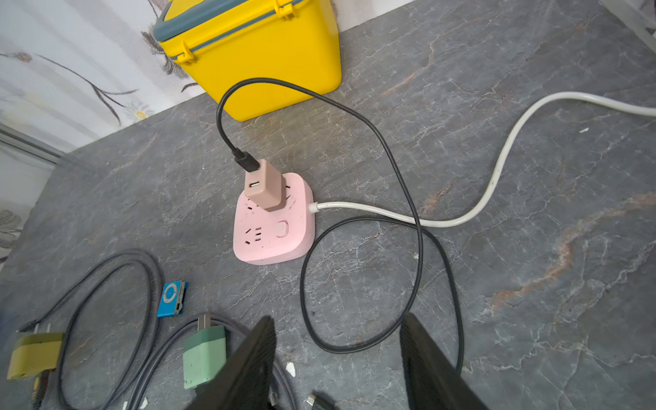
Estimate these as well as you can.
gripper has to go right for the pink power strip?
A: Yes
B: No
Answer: B: No
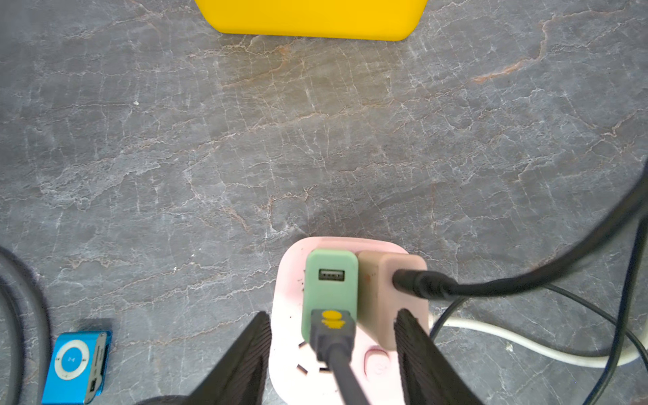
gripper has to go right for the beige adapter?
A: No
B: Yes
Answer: B: Yes
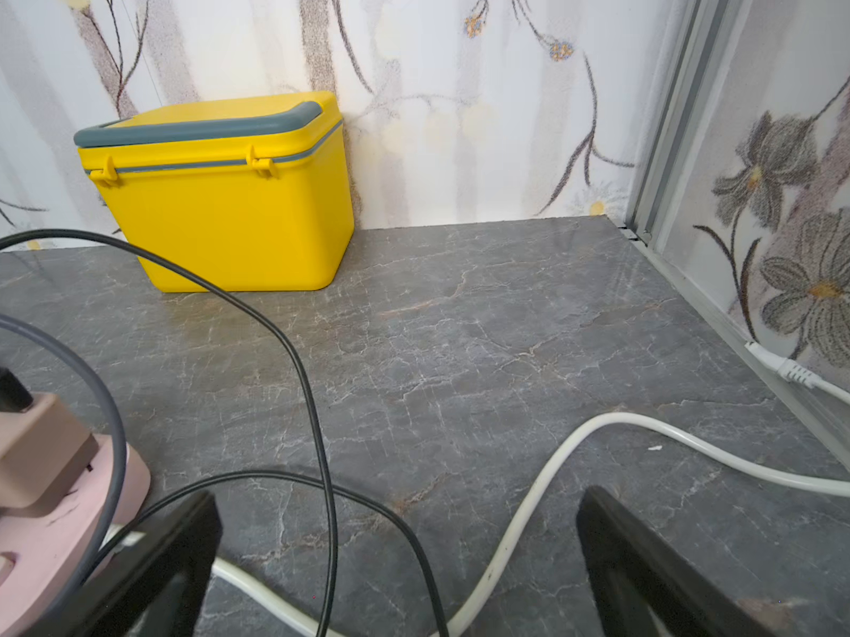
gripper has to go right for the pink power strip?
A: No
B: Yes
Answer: A: No
